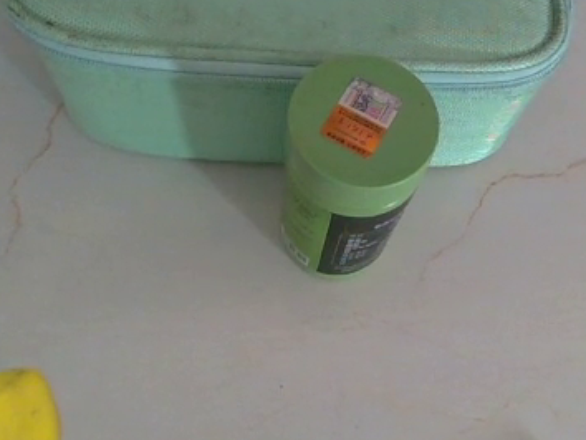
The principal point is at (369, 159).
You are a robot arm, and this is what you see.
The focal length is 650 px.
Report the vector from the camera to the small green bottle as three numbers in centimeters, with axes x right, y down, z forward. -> (-0.4, 0.2, 19.9)
